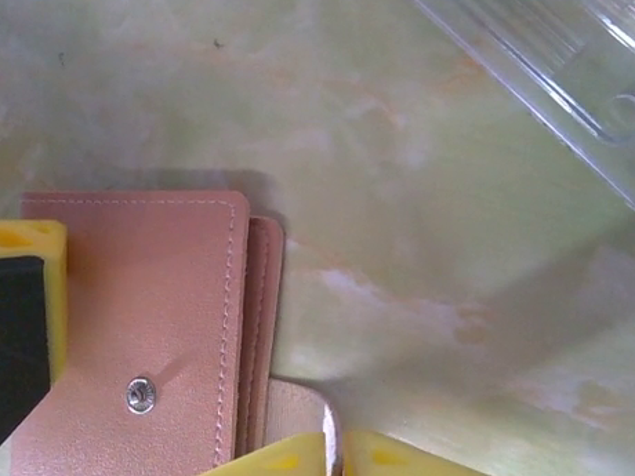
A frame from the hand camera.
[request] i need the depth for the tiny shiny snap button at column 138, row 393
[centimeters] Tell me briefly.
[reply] Depth: 13.6 cm.
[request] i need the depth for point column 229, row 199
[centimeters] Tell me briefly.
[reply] Depth: 13.9 cm.
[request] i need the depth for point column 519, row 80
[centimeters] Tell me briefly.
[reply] Depth: 11.7 cm.
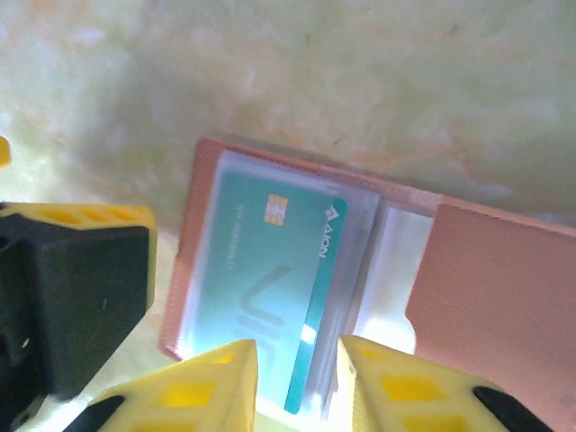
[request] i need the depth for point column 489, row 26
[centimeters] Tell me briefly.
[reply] Depth: 11.3 cm.
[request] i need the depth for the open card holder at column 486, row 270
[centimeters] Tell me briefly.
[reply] Depth: 11.5 cm.
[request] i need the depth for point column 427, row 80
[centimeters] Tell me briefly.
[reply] Depth: 12.1 cm.
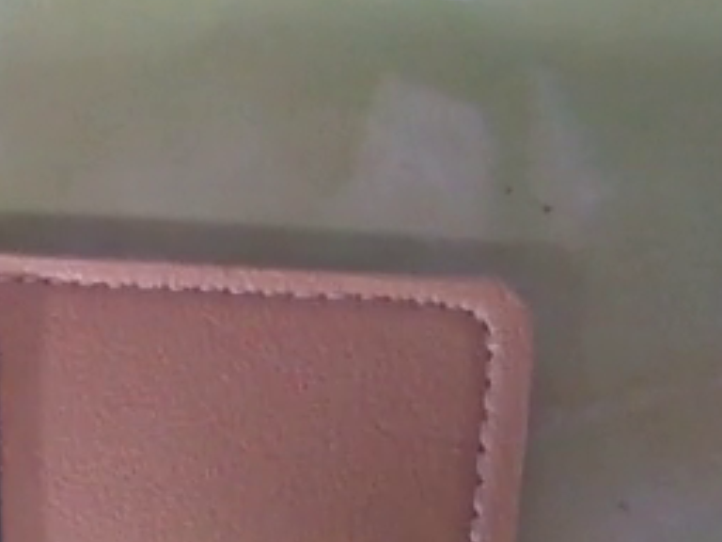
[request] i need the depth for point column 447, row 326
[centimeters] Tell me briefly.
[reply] Depth: 10.8 cm.
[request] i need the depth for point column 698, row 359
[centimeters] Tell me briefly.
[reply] Depth: 10.6 cm.
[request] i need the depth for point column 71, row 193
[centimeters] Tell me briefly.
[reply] Depth: 11.5 cm.
